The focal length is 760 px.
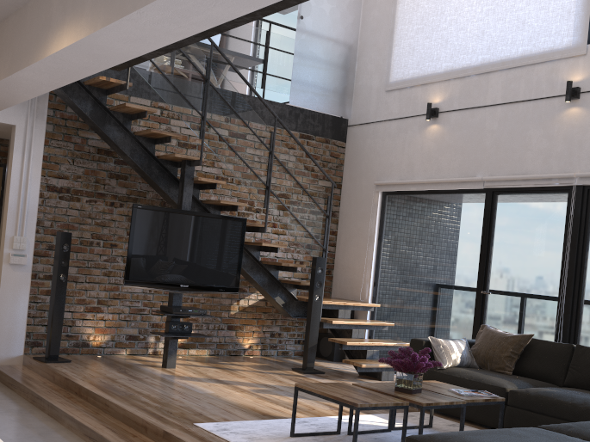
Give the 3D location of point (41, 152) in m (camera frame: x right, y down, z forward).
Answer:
(-2.42, -0.65, 7.33)

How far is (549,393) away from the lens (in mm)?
5431

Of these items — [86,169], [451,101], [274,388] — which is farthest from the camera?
[451,101]

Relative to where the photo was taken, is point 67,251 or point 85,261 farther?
point 85,261

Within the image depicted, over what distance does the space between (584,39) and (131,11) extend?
4712mm

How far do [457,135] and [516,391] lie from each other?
323cm

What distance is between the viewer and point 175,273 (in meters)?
7.11

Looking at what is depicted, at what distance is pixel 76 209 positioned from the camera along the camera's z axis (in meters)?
7.53

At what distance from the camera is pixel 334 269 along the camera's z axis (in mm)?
9398

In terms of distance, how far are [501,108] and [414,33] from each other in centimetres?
165

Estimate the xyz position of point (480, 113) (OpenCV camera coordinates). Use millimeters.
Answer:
(1871, -1080, 7784)

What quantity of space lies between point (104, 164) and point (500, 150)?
393 cm

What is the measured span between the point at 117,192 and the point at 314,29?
10.3 feet

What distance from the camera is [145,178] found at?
7495 mm

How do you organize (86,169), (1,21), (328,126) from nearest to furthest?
(1,21)
(86,169)
(328,126)

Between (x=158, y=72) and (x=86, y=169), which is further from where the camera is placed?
(x=86, y=169)

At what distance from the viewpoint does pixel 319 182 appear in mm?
9257

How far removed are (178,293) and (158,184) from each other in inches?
43.5

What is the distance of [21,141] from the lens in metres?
7.22

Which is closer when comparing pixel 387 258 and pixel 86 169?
pixel 86 169

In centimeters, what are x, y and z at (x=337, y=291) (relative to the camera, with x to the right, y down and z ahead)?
(52, 86, 931)

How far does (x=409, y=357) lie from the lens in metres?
4.98

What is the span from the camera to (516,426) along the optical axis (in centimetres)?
552
